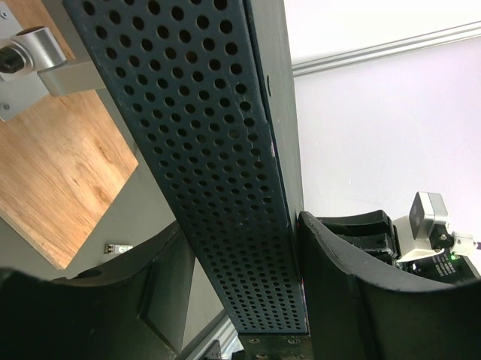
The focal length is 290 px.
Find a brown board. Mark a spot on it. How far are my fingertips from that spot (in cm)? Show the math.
Where the fingertips would meet: at (246, 218), depth ≈ 14.9 cm
Brown board: at (68, 161), depth ≈ 38.1 cm
Ahead = object depth - fingertip depth = 38.1 - 14.9 = 23.2 cm
Right of the fingertips ≈ -23.2 cm
Down from the fingertips ≈ -4.4 cm
Straight-line distance = sqrt(ahead^2 + right^2 + down^2) = sqrt(23.2^2 + (-23.2)^2 + (-4.4)^2) = 33.1 cm
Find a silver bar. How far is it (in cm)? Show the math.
Location: (76, 76)
Edges: (67, 61), (73, 92)
Size in the image = sqrt((73 - 67)^2 + (92 - 61)^2) = 32 px
Physical size ≈ 3.1 cm
Depth = focal length * physical size / size in the image = 290 * 3.1 / 32 = 28.1 cm
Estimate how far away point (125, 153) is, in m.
0.496
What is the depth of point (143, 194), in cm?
54.3
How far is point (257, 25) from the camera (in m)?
0.070
